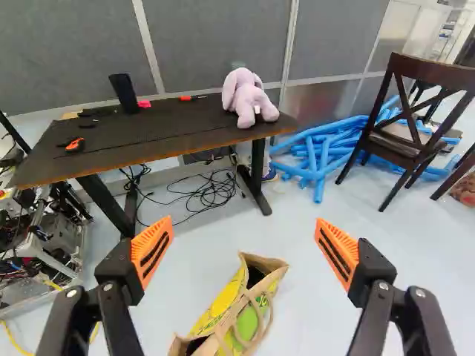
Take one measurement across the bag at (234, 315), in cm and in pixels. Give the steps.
Actual size ≈ 23.7 cm
Edge pixels: (215, 300), (263, 337)
Size in the image = √((263 - 215)² + (337 - 300)²) = 61 px
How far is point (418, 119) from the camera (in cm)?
211.8
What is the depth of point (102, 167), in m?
0.572
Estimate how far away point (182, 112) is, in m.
0.885
